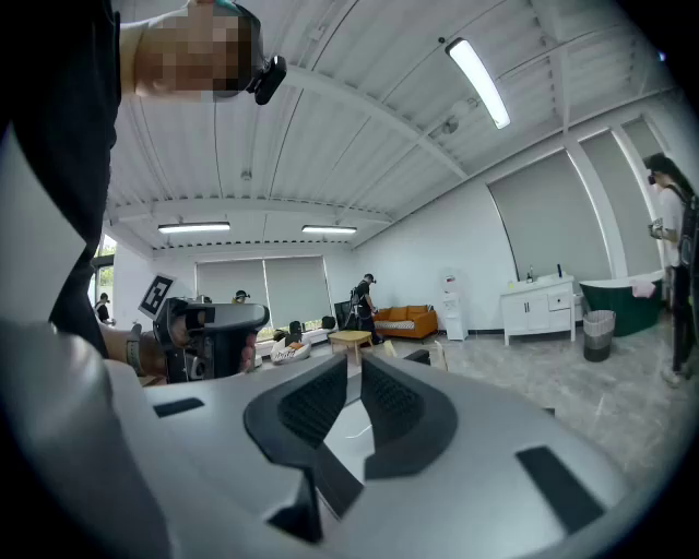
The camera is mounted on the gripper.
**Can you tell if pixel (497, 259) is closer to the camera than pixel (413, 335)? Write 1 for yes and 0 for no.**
1

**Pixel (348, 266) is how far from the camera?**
approximately 17.0 feet

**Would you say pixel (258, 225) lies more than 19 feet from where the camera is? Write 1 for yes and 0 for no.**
0

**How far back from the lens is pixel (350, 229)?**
approximately 11.0 feet

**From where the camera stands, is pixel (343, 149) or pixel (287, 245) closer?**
pixel (343, 149)

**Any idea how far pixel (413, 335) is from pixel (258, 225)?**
approximately 12.4 feet

